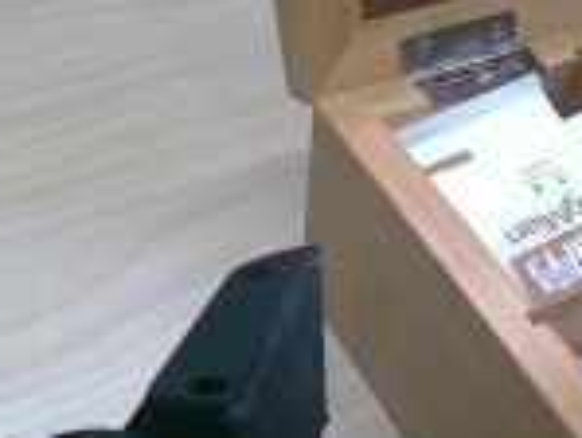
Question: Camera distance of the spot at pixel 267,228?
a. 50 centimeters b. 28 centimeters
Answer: b. 28 centimeters

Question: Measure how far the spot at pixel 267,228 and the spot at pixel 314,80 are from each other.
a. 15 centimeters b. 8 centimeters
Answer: b. 8 centimeters

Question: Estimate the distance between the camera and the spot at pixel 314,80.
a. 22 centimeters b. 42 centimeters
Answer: a. 22 centimeters

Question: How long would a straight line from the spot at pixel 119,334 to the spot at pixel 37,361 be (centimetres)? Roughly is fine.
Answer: 2 centimeters

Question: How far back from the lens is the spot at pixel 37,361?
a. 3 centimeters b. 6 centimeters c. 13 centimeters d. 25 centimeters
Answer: d. 25 centimeters

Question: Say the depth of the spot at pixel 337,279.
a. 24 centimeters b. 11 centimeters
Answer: a. 24 centimeters

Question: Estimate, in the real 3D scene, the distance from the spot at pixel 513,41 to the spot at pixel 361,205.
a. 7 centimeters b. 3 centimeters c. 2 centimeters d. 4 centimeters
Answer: a. 7 centimeters

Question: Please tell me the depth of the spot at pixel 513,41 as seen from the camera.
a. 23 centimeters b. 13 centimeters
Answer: a. 23 centimeters

